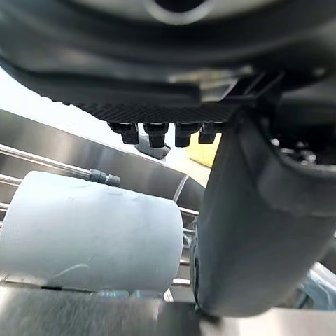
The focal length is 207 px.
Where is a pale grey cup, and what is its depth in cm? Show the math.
Location: (92, 235)
Edges: (2, 224), (182, 245)
Span in pixels = √((182 − 2)² + (245 − 224)²) = 181 px
Physical span ≈ 12.3 cm
Depth = focal length × physical span ÷ span in pixels = 207 × 12.3 ÷ 181 = 14.1 cm
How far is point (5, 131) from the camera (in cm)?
33.7
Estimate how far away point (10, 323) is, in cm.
6.9
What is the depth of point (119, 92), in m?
0.057
